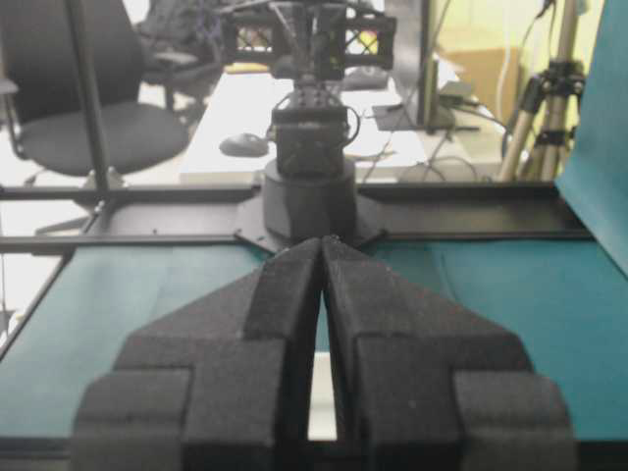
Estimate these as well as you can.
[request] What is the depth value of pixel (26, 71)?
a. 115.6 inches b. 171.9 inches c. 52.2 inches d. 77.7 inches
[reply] d.
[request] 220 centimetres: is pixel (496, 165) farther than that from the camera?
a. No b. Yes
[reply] a.
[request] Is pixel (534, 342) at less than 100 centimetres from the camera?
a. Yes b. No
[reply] a.
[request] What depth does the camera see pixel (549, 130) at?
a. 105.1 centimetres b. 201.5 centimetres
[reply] a.
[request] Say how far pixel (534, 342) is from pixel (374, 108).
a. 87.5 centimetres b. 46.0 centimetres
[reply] a.
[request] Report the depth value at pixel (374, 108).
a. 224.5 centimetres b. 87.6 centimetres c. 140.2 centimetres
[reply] c.
